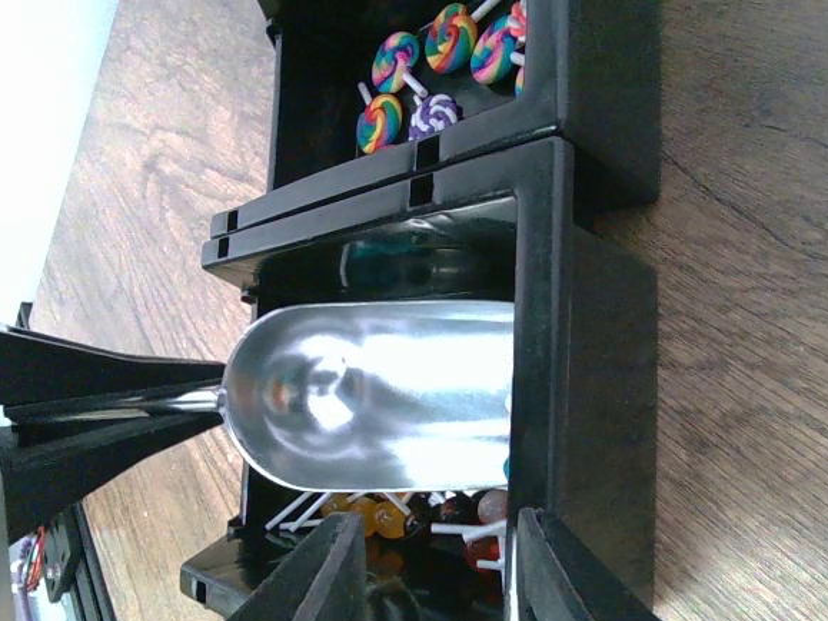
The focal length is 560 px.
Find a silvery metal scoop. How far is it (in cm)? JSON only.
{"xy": [342, 397], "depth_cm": 17.5}
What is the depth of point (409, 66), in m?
0.243
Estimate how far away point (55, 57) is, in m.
0.593
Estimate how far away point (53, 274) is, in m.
0.627
